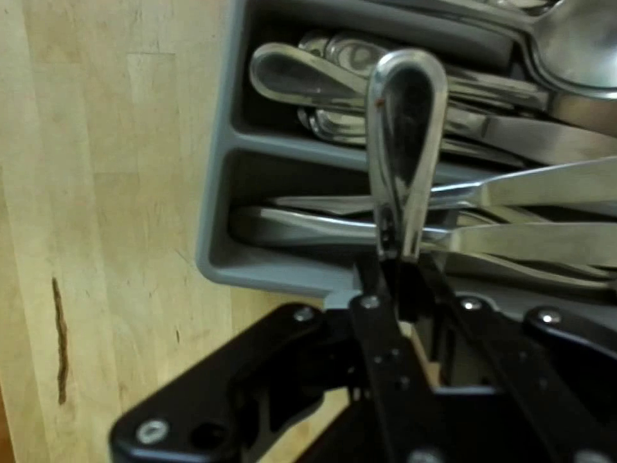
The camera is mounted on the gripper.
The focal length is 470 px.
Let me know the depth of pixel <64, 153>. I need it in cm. Approximately 24 centimeters.
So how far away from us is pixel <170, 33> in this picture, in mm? Approximately 234 millimeters.
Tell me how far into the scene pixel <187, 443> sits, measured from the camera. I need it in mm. Approximately 81 millimeters.
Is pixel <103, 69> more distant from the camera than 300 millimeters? No.
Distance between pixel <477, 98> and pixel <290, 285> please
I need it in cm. Approximately 13 centimeters.
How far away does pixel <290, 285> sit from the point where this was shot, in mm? Approximately 228 millimeters.
